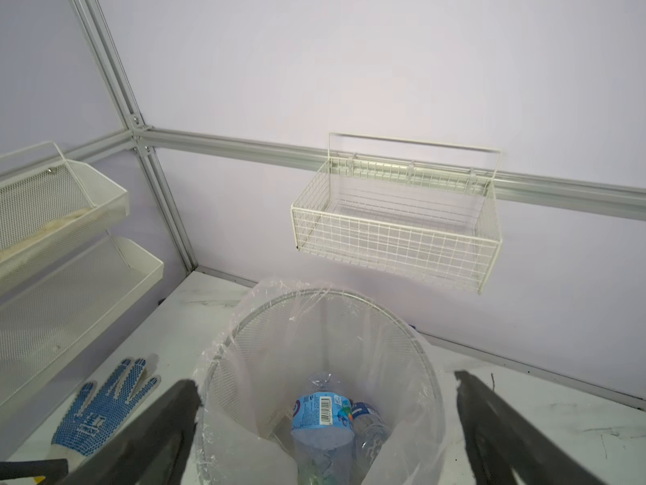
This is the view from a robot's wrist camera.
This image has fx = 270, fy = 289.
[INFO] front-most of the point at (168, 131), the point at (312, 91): point at (312, 91)
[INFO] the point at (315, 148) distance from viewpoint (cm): 50.3
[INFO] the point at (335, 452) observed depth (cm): 38.0
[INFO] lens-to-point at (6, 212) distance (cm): 45.7
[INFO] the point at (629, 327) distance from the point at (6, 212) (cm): 108.9
